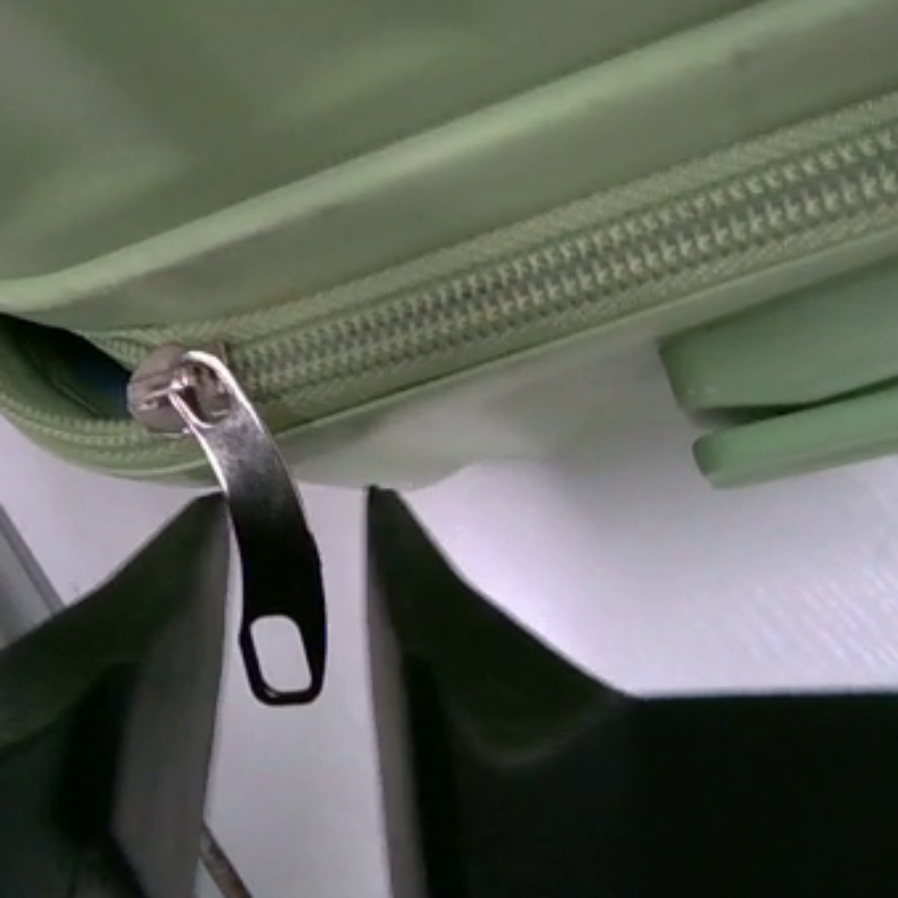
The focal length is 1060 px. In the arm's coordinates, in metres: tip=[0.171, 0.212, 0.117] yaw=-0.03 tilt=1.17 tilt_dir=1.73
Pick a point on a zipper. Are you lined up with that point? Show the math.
Zipper: pixel (669, 241)
Going straight down, the gripper lands at: (292, 509)
Error right in the picture: about 0.057 m
Error up in the picture: about 0.019 m
Picture right, in the arm's axes = (cos(yaw), sin(yaw)) = (cos(-0.03), sin(-0.03)) = (1.000, -0.030)
Picture up, in the arm's axes = (-sin(yaw), cos(yaw)) = (0.030, 1.000)
Move = error right * picture right + error up * picture up = 0.057 * (1.000, -0.030) + 0.019 * (0.030, 1.000) = (0.058, 0.017) m
Goal = tip + move = (0.171, 0.212) + (0.058, 0.017) = (0.229, 0.229) m
Distance to move = sqrt(0.058^2 + 0.017^2) = 0.060 m
Lined up (within 0.02 m)? 0.060 >= 0.02, so no
